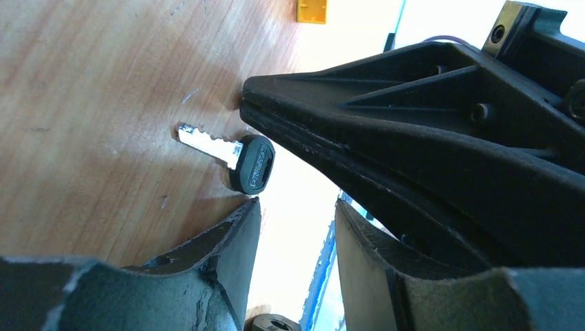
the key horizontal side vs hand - left
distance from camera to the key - 122 mm
